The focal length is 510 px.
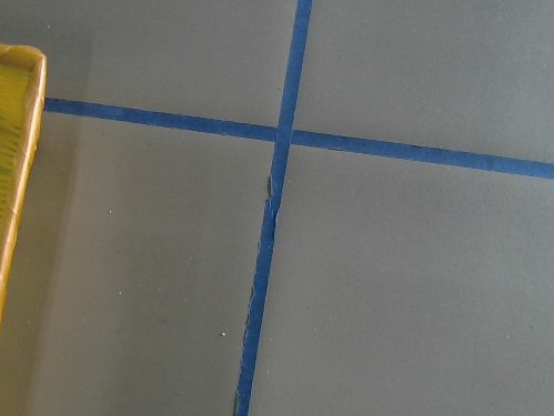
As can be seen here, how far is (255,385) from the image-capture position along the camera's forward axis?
0.35 m

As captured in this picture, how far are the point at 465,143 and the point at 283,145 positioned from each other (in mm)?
122

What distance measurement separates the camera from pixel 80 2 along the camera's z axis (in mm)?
370

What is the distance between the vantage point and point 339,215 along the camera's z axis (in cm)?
35.0

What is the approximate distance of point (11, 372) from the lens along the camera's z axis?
357 millimetres

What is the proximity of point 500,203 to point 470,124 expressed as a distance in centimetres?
5.6

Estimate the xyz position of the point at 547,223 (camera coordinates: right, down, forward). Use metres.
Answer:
(0.178, 0.010, 0.341)

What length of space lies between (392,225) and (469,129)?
0.270 feet

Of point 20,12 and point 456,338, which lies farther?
point 20,12

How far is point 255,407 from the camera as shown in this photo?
1.137 ft

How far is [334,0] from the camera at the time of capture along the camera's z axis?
358 mm

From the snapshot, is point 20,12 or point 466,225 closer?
point 466,225

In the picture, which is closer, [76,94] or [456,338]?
[456,338]

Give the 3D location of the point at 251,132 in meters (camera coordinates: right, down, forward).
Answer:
(-0.018, -0.052, 0.357)

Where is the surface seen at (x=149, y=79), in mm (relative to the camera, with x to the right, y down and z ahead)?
(-90, -91, 364)

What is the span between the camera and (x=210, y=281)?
35.3 centimetres

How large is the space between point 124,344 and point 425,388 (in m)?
0.21

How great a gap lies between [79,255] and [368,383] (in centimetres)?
21.8

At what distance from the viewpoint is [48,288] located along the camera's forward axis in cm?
35.9

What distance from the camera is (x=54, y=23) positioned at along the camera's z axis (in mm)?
370
